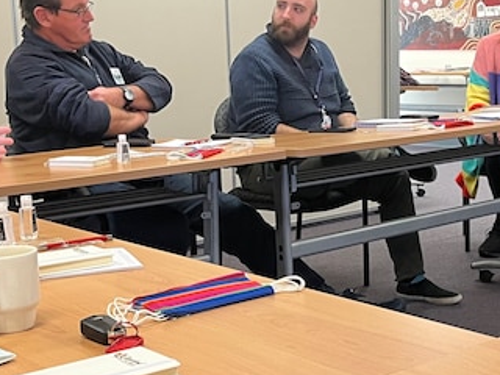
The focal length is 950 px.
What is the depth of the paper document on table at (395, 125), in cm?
363.3
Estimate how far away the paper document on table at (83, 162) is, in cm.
268.7
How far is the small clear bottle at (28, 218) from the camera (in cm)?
176.6
